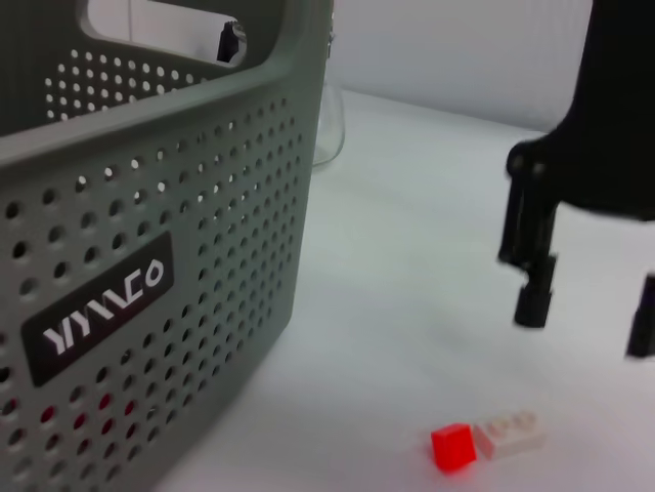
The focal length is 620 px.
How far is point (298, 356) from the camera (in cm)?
33.5
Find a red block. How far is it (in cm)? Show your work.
Location: (453, 446)
Edge pixels: (434, 451), (473, 443)
Size in pixels = √((473 - 434)² + (451 - 443)²) = 40 px
Actual size ≈ 1.8 cm
Depth = focal length · actual size / size in pixels = 620 · 1.8 / 40 = 27.9 cm
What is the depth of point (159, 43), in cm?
55.7
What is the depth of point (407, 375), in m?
0.330
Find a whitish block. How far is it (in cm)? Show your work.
Location: (510, 435)
Edge pixels: (476, 443), (541, 426)
Size in pixels = √((541 - 476)² + (443 - 426)²) = 67 px
Actual size ≈ 3.3 cm
Depth = focal length · actual size / size in pixels = 620 · 3.3 / 67 = 30.5 cm
